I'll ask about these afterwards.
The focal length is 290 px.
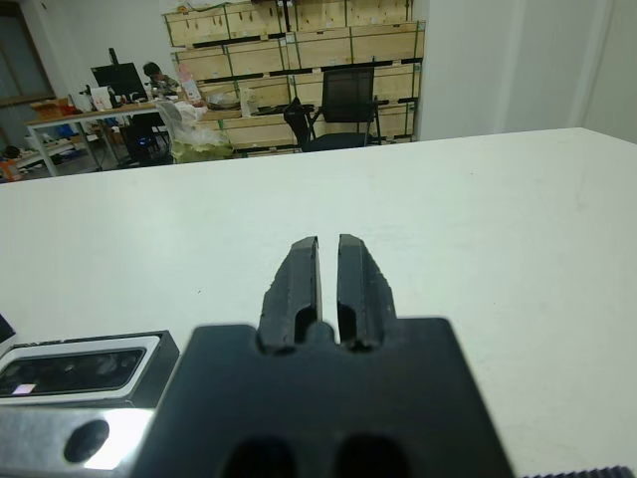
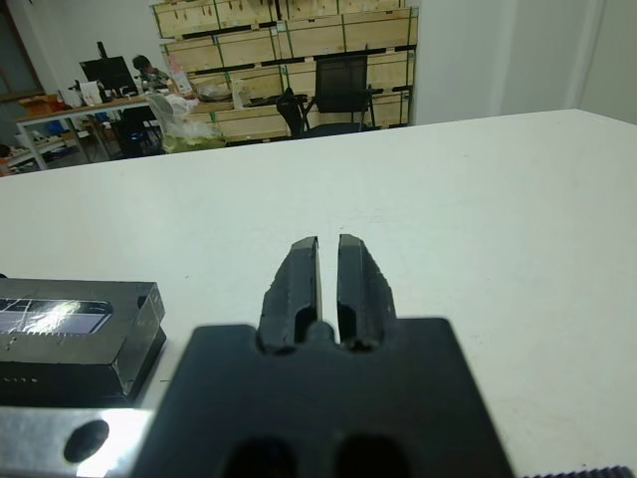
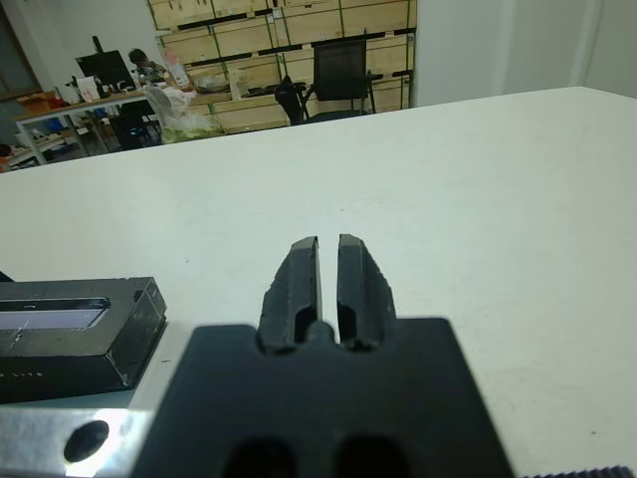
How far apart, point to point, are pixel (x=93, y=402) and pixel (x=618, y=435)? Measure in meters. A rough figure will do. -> 0.2 m
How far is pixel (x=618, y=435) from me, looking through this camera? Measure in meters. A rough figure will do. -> 0.1 m
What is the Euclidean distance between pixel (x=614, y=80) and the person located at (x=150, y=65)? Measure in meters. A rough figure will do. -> 4.0 m
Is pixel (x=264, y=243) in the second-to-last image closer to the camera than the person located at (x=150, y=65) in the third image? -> yes
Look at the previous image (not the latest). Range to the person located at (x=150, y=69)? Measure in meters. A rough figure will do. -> 3.2 m
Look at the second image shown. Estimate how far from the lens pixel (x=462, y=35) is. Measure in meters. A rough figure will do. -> 2.1 m
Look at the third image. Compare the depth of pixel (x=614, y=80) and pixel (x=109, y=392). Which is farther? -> pixel (x=614, y=80)
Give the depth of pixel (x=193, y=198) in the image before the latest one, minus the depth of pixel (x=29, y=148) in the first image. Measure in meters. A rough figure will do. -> -3.1 m
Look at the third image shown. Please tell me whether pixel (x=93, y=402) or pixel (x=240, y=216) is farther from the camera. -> pixel (x=240, y=216)
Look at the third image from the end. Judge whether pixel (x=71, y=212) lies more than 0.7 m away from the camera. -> no
